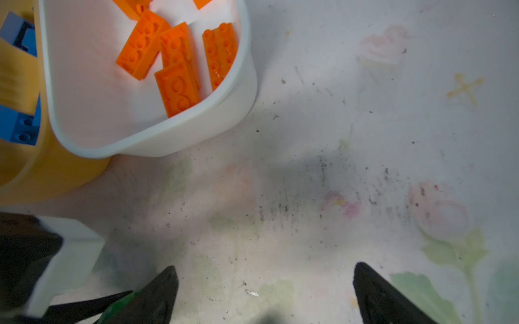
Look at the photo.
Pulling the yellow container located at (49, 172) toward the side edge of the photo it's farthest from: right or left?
Right
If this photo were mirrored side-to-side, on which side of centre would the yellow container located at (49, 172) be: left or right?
Right
